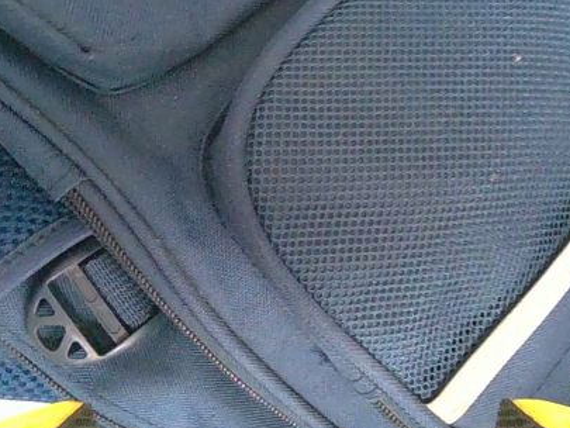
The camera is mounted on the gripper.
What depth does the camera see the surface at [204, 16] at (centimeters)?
14
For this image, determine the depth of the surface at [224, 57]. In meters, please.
0.14
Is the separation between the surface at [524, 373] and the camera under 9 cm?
No.
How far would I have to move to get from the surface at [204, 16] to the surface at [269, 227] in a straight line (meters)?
0.05
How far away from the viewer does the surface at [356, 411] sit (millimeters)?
162
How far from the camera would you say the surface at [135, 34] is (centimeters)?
13
